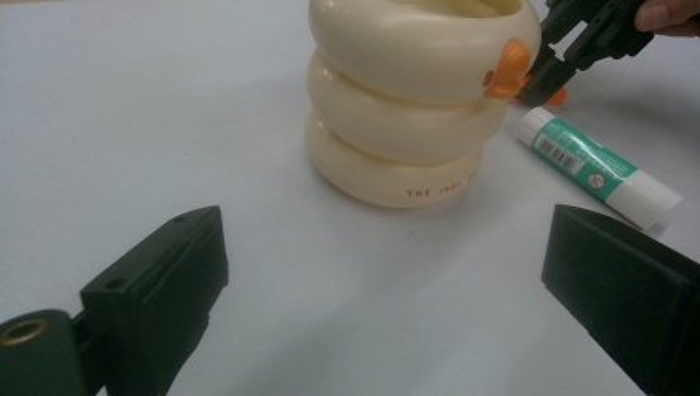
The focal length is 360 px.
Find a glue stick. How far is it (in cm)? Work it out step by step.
Pixel: (618, 183)
Edges: (583, 187), (608, 149)
Size in pixels = √((608 − 583)² + (187 − 149)²) = 45 px
Physical size ≈ 2.6 cm
Depth = focal length × physical size ÷ size in pixels = 360 × 2.6 ÷ 45 = 20.8 cm
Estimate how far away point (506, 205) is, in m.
0.210
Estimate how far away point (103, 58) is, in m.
0.260
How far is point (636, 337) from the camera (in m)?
0.067
